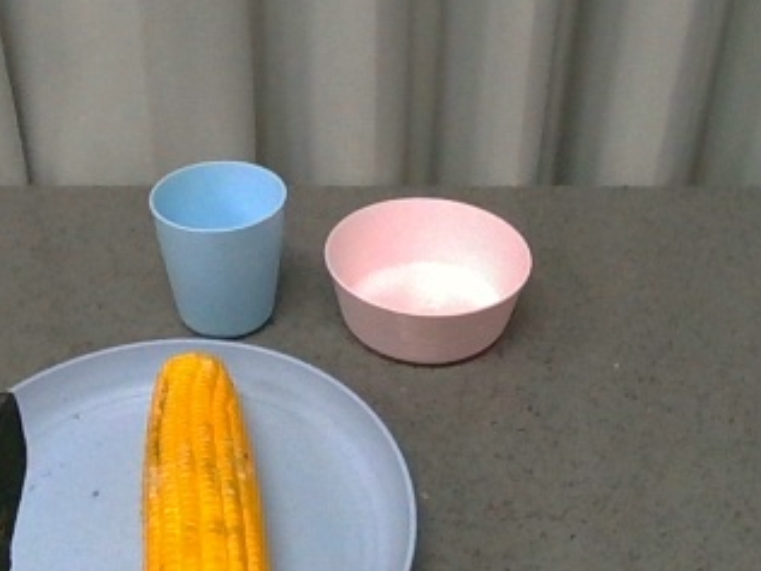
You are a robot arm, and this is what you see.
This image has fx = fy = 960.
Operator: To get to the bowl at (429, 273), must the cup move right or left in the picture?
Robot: right
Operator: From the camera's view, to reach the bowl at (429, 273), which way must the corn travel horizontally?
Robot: right
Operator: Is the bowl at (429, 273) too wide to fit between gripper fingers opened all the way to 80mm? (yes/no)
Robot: yes
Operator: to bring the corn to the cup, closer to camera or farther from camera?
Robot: farther
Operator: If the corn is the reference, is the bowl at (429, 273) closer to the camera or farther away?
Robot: farther
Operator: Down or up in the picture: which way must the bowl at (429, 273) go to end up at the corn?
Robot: down
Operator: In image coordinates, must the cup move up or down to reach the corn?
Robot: down
